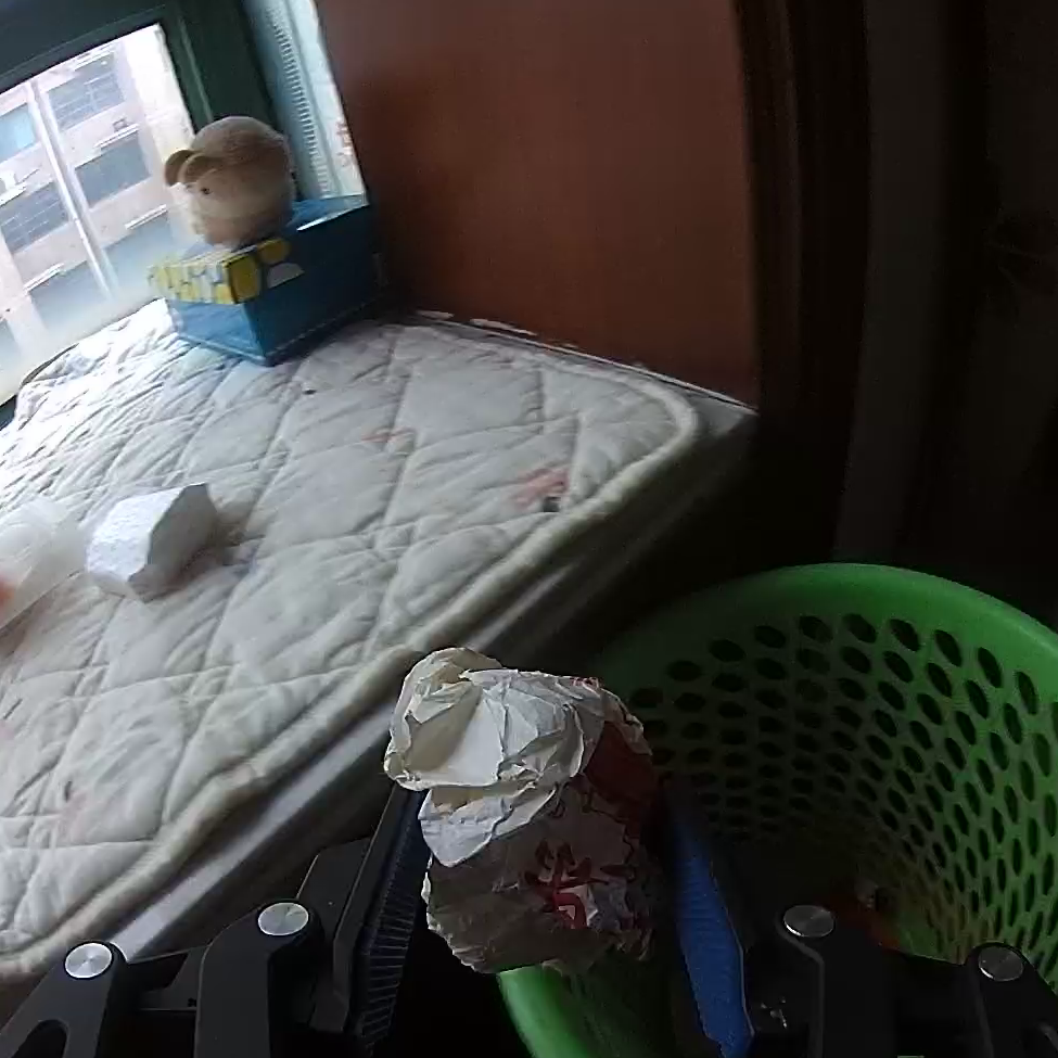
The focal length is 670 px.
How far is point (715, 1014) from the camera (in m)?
0.073
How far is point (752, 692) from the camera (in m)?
0.327
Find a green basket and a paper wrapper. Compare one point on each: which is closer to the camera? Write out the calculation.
Green basket: at (893, 727), depth ~ 32.2 cm
Paper wrapper: at (537, 776), depth ~ 9.7 cm
Depths: 9.7 < 32.2
Closer: paper wrapper
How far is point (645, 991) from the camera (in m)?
0.342
